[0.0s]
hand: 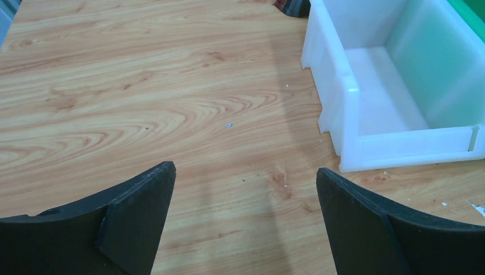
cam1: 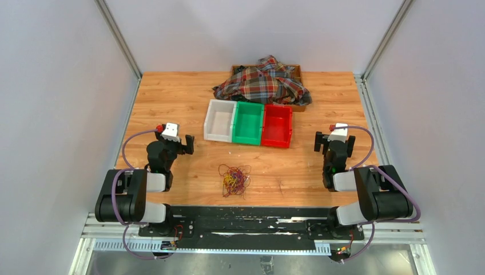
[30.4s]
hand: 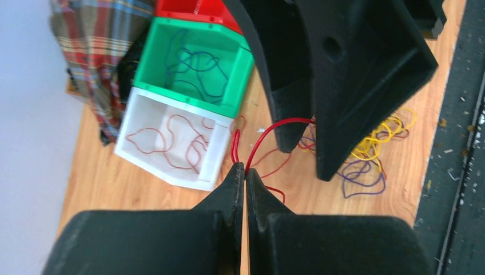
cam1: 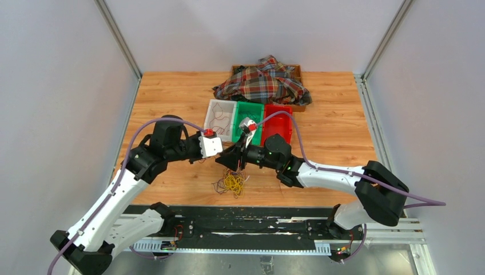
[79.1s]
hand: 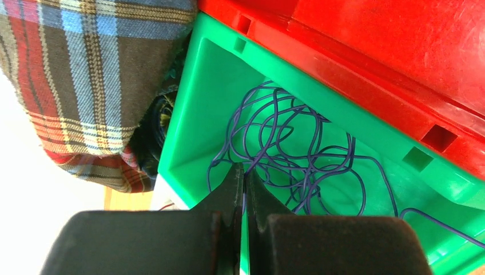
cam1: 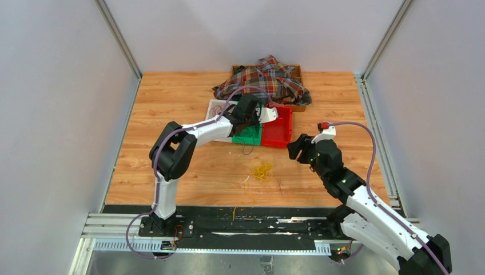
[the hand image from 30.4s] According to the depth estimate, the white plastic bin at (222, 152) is 389 mm from the camera.
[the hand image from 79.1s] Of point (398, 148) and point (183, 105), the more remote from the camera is point (183, 105).
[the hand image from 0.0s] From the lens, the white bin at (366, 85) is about 275 mm away.
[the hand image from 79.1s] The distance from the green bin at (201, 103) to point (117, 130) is 55 mm.
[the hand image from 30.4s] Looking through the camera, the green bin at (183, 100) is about 366 mm away.
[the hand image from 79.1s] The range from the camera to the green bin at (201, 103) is 162 mm.
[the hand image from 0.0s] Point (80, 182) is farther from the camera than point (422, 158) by 35 mm.
